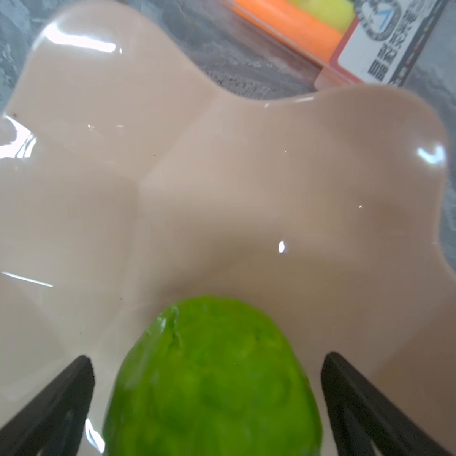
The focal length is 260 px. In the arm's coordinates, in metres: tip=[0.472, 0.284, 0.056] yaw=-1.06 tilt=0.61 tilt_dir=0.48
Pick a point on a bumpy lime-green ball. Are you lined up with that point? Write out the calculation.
Bumpy lime-green ball: at (211, 393)
Going straight down, the gripper lands at: (201, 369)
Gap right in the picture ≈ 0.002 m
Gap up in the picture ≈ 0.005 m, ignoring height (the point only appears below the landing spot because of the viewpoint)
Picture right, in the arm's axes = (cos(yaw), sin(yaw)) = (cos(-1.06), sin(-1.06)) = (0.489, -0.872)
Picture up, in the arm's axes = (-sin(yaw), cos(yaw)) = (0.872, 0.489)
Move = gap right × picture right + gap up × picture up = 0.002 × (0.489, -0.872) + 0.005 × (0.872, 0.489) = (0.005, 0.001) m
Goal = tip + move = (0.472, 0.284) + (0.005, 0.001) = (0.477, 0.285) m
Length of the move = √(0.005² + 0.001²) = 0.005 m
Lined up (within 0.02 m)? 0.005 < 0.02, so yes
